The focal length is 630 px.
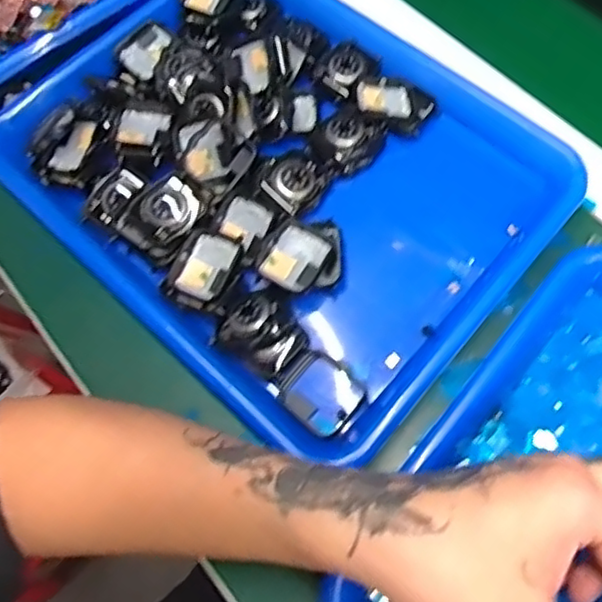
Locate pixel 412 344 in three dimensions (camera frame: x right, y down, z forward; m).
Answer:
(0.065, 0.025, 0.367)

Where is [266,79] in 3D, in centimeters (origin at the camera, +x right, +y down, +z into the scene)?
(-2.3, -14.9, 41.7)

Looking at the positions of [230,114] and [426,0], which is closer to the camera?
[230,114]

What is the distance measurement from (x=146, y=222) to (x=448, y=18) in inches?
29.87

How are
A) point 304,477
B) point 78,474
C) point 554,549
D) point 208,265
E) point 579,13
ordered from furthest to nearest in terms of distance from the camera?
1. point 579,13
2. point 208,265
3. point 78,474
4. point 304,477
5. point 554,549

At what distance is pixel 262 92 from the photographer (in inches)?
16.33

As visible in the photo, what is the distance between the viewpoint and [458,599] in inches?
9.19

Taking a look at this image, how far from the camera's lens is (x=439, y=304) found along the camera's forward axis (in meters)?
0.372

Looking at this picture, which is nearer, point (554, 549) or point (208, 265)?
point (554, 549)

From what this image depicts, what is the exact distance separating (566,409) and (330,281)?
0.494ft

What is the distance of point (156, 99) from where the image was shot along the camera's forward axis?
0.427m

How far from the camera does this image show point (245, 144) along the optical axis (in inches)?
16.02

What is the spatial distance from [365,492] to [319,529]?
2.2 cm

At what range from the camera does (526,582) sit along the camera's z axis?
22.9 centimetres

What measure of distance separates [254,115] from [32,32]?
0.578 feet

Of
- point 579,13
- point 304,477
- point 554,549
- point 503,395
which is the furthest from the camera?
point 579,13

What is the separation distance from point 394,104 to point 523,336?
176mm

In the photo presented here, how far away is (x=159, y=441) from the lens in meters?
0.302

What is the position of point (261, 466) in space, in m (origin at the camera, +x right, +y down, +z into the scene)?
(-0.015, 0.068, 0.277)

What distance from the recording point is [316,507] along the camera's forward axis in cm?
25.7

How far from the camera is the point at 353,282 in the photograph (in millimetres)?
410

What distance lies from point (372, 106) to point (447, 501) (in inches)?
10.23

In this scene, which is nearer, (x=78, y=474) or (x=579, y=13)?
(x=78, y=474)
